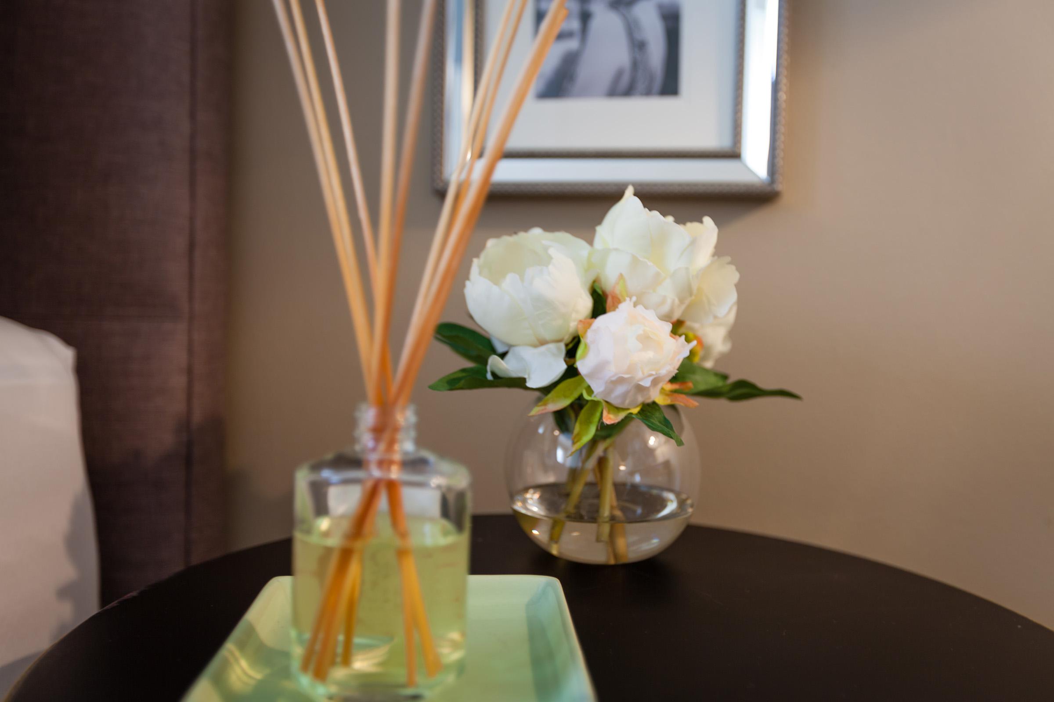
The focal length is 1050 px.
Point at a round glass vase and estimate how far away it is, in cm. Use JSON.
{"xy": [602, 489], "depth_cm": 69.0}
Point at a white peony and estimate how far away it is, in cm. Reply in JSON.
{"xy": [530, 301], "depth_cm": 63.2}
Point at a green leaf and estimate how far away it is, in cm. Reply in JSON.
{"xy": [744, 392], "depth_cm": 73.2}
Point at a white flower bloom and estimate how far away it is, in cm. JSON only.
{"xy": [661, 259], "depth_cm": 65.9}
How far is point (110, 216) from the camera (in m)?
0.913
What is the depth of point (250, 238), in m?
1.022
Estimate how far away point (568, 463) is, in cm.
69.3
